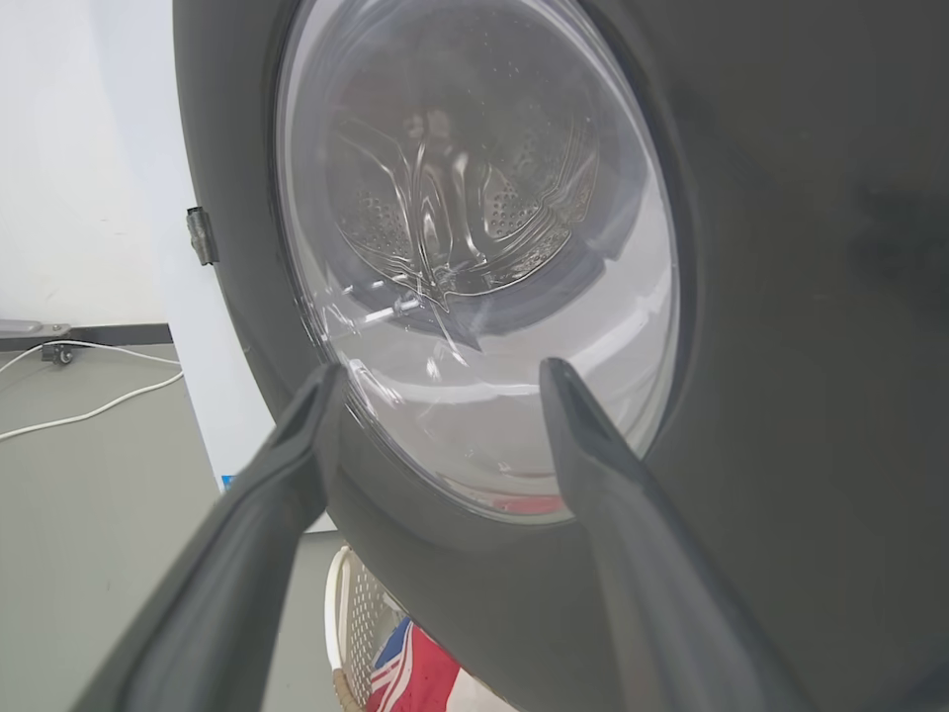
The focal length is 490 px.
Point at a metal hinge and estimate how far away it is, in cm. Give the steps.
Location: (198, 219)
Endpoints: (194, 208), (208, 264)
Apparent span = sqrt((208 - 194)^2 + (264 - 208)^2) = 58 px
Actual span ≈ 4.6 cm
Distance from the camera = focal length * actual span / apparent span = 490 * 4.6 / 58 = 38.9 cm
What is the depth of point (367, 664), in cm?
45.8
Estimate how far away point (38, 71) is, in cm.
80.6
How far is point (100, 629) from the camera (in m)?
0.560
